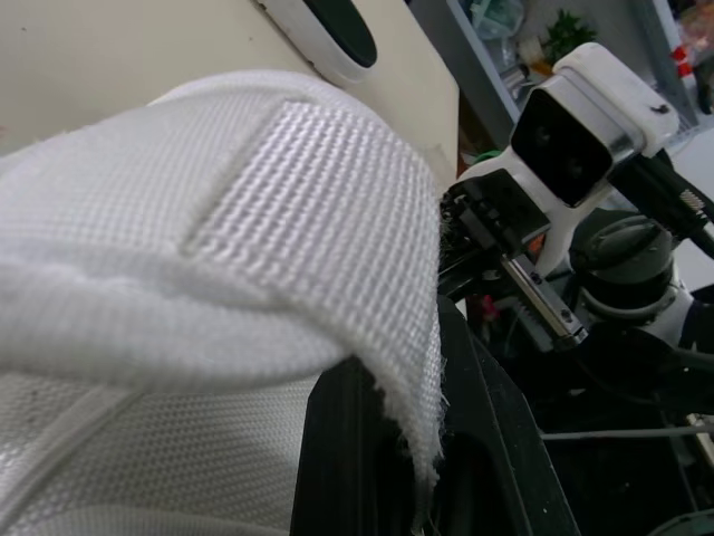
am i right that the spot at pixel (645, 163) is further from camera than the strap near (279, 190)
Yes

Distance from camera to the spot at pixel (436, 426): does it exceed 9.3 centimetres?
No

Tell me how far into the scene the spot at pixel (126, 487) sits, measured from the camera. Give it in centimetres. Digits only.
7.4

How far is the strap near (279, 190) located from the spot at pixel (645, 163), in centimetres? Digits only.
14.1

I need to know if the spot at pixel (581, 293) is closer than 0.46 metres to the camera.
Yes

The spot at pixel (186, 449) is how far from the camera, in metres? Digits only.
0.080

